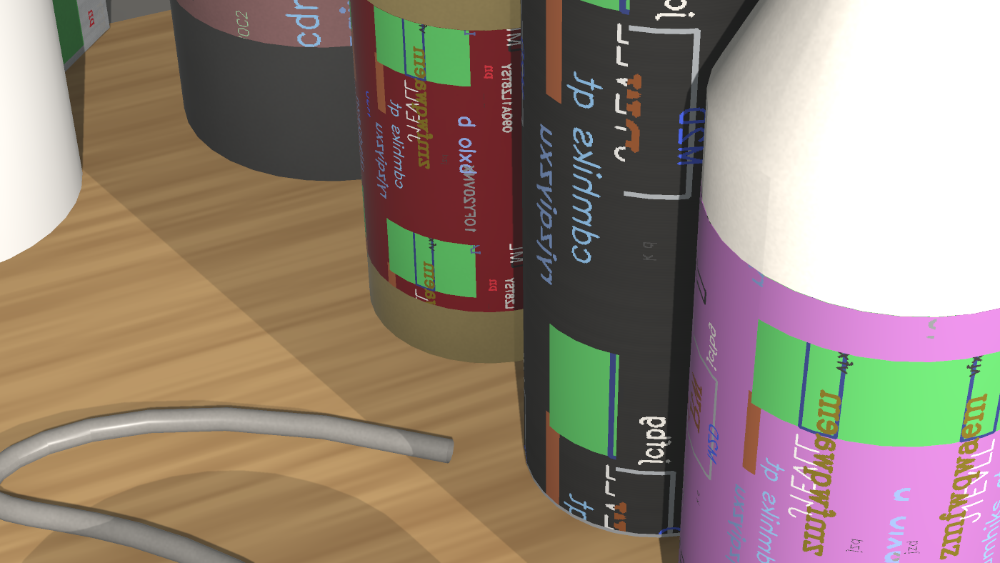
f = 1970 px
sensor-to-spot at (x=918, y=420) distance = 30.1 cm.
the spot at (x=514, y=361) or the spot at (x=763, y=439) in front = The spot at (x=763, y=439).
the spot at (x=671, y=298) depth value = 36.0 cm.
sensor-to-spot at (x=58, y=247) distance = 48.6 cm.
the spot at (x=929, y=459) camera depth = 30.6 cm.
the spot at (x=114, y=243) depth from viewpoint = 48.7 cm.
